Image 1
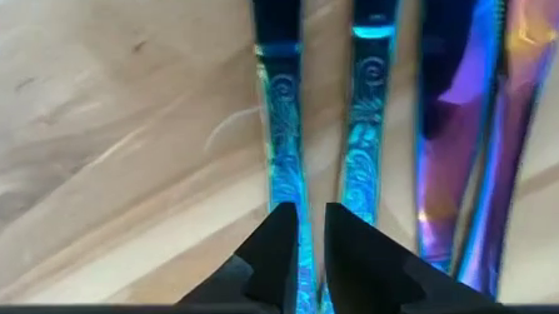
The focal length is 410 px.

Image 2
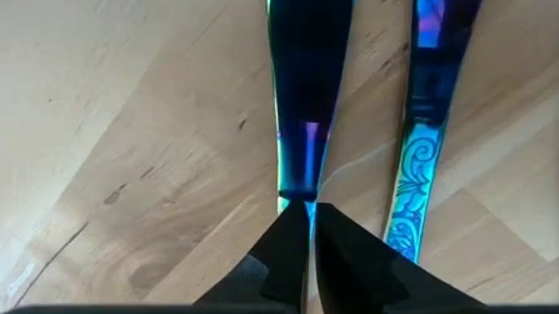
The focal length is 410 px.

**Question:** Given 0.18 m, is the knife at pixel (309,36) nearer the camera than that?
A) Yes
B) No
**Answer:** A

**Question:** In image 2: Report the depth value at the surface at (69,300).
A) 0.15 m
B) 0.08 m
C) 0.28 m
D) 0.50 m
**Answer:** A

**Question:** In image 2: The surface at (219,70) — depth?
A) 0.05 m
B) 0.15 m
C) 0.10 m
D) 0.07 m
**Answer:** C

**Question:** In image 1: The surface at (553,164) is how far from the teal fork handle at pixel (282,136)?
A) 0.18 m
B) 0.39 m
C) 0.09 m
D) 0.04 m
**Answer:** C

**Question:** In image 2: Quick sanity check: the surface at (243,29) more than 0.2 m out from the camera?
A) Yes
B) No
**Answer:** B

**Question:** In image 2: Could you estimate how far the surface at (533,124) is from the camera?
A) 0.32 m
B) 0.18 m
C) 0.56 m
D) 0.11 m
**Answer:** D

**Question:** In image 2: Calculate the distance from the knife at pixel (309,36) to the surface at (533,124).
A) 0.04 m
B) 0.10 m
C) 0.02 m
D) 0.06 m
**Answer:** D

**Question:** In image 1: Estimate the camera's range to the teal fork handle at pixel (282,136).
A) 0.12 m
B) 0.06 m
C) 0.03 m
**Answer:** A

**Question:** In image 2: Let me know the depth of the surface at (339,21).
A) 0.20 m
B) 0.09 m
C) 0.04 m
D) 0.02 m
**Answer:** B

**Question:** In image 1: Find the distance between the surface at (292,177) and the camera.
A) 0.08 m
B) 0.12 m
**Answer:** B

